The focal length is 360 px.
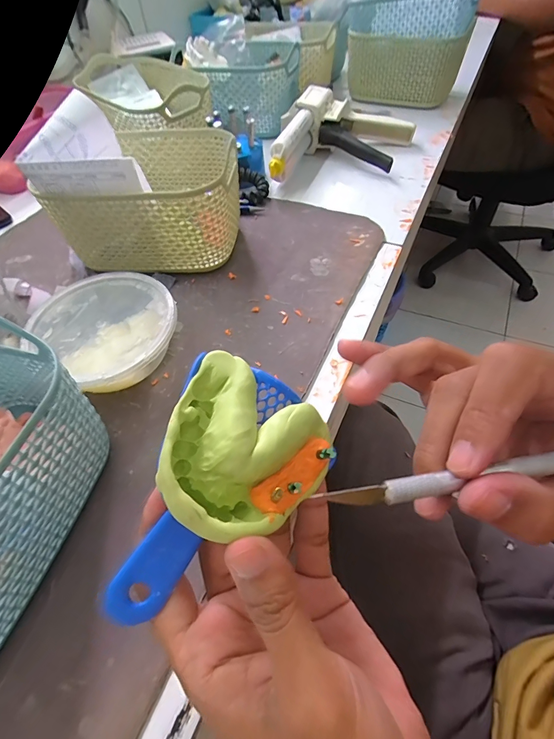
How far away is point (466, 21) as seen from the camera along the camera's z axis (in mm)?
466

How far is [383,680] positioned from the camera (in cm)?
14.8

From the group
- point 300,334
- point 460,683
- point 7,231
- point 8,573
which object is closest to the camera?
point 8,573

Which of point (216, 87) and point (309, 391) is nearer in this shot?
point (309, 391)

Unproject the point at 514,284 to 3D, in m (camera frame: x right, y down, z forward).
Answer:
(0.849, -0.303, 1.293)

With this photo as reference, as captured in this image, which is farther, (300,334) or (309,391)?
(300,334)

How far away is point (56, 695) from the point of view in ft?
0.554

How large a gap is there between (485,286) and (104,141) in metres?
1.378

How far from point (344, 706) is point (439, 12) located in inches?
26.72

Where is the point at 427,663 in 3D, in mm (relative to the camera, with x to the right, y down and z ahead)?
(135, 264, 325)

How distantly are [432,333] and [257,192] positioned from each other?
1.090m

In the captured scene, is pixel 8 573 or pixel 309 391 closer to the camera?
pixel 8 573

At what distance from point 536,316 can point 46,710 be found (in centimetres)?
151.9

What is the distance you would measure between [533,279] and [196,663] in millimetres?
1567

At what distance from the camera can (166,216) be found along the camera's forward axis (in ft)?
0.941

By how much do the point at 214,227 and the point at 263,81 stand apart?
11.19 inches

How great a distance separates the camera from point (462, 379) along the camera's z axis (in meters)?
0.143

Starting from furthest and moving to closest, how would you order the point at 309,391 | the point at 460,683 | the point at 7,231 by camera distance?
the point at 7,231
the point at 460,683
the point at 309,391

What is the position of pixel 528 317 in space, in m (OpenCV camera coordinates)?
(0.874, -0.182, 1.257)

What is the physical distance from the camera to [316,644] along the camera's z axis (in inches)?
4.85

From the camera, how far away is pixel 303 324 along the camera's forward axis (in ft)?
0.977

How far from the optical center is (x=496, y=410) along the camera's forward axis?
4.91 inches

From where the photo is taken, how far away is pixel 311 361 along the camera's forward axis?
272mm
